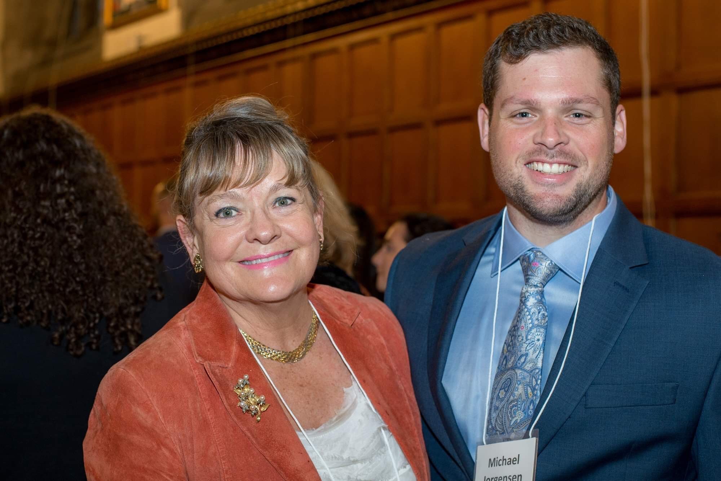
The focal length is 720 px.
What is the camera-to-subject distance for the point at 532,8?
4.89 metres

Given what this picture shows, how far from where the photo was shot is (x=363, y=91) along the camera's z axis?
604 centimetres

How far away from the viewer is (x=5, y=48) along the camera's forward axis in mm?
9664

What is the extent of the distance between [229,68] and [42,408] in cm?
541

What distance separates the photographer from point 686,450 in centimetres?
176

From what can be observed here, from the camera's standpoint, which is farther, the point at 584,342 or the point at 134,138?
the point at 134,138

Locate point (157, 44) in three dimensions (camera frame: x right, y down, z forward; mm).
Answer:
(-2096, -2024, 7418)

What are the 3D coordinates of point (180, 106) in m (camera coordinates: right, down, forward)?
(-1.90, -1.41, 7.57)

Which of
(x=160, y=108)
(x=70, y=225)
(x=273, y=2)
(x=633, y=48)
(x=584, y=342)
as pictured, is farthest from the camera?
(x=160, y=108)

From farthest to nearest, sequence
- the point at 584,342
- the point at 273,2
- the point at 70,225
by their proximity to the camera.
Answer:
1. the point at 273,2
2. the point at 70,225
3. the point at 584,342

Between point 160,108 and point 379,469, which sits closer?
point 379,469

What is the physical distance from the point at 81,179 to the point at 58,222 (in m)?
0.16

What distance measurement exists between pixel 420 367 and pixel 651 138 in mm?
2904

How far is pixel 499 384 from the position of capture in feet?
6.26

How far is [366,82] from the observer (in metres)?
6.00

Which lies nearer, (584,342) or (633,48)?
(584,342)

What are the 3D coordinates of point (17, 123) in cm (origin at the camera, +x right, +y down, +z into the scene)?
(-109, -37, 228)

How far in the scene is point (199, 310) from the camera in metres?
1.87

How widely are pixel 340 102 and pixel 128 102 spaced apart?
323cm

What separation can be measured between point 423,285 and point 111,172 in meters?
1.12

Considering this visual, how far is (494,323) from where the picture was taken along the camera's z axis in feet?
6.68

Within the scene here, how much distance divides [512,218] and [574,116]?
13.8 inches

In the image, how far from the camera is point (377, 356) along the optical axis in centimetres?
212
